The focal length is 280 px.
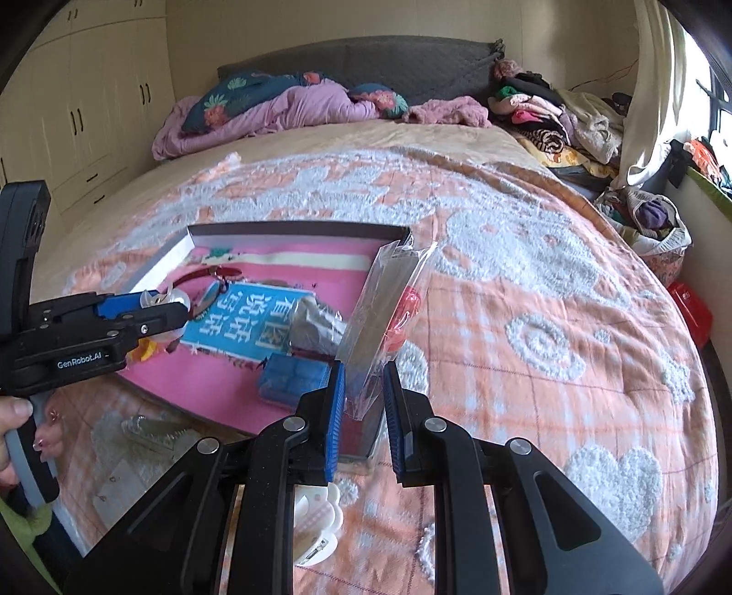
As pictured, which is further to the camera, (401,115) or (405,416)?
(401,115)

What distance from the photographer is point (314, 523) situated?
10.6cm

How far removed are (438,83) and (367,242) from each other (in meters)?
1.78

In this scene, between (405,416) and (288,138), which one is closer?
(405,416)

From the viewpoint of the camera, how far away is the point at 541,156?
1046mm

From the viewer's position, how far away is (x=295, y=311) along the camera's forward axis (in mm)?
200

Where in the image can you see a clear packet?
(389, 302)

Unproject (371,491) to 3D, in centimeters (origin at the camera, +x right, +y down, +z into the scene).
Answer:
(0.4, 10.9, 13.3)

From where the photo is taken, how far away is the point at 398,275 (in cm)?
13.4

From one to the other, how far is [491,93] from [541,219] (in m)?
1.65

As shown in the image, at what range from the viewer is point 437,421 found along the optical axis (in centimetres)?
7.5

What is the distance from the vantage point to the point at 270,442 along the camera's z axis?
64mm

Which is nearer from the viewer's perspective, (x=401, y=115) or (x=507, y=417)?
(x=507, y=417)

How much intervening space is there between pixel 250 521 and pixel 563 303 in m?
0.29

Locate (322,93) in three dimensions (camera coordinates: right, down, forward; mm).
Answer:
(-210, -1053, 1133)

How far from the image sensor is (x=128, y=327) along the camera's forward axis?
11.4 centimetres

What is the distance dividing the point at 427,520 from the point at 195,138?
5.711 ft

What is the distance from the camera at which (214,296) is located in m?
0.25
